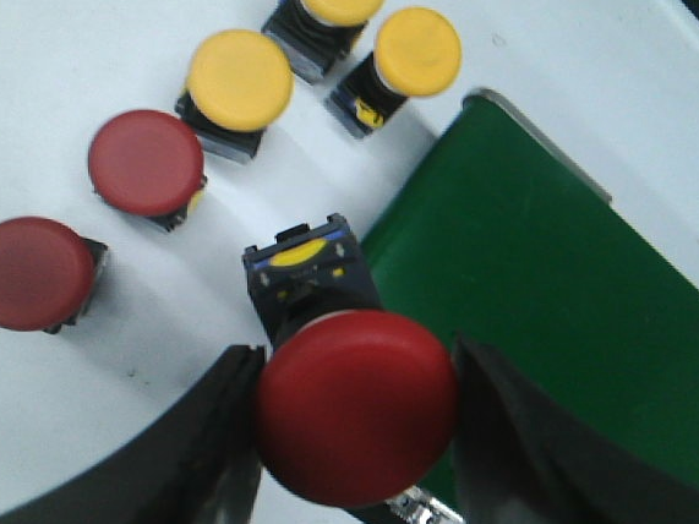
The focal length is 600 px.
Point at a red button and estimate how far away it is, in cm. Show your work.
Location: (28, 268)
Edge pixels: (28, 217), (28, 329)
Span in the image = 329 - 217 = 112 px
Actual span: about 3.7 cm
Depth = focal length * actual span / span in the image = 600 * 3.7 / 112 = 19.8 cm
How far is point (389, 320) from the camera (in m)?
0.111
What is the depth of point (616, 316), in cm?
27.2
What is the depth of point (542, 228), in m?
0.263
